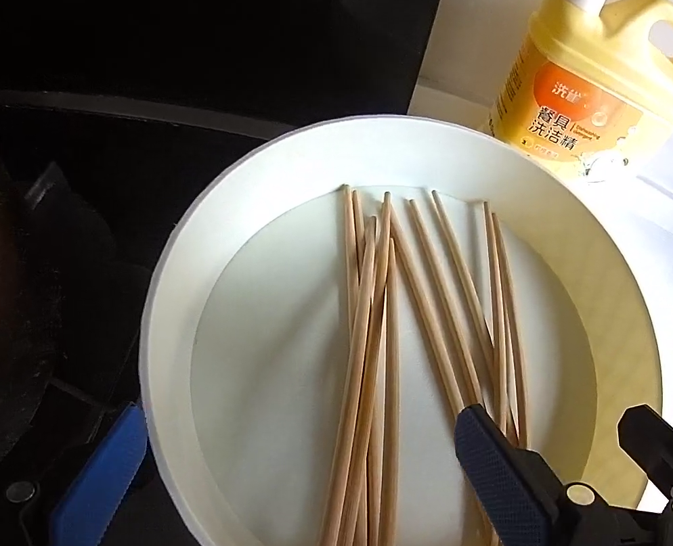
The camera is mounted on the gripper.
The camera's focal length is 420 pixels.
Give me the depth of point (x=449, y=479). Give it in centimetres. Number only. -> 20.0
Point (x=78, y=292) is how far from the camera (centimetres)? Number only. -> 20.9
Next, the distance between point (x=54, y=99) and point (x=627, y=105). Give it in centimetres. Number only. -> 51.0
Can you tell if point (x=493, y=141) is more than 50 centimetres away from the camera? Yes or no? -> no
